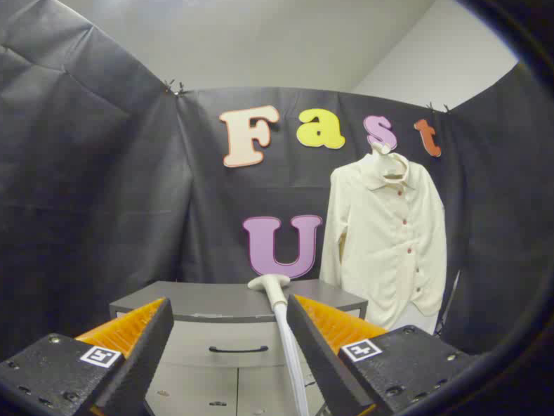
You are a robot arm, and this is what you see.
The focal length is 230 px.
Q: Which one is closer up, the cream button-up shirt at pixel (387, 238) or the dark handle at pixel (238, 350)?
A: dark handle
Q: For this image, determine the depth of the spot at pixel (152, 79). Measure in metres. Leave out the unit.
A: 0.694
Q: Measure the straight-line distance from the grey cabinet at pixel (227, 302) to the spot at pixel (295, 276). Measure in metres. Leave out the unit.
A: 0.456
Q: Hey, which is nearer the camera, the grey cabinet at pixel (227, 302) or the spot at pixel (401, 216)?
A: grey cabinet at pixel (227, 302)
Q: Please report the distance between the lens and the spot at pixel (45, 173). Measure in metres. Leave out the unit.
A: 0.293
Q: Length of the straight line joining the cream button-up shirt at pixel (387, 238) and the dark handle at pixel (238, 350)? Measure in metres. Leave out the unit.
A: 0.494
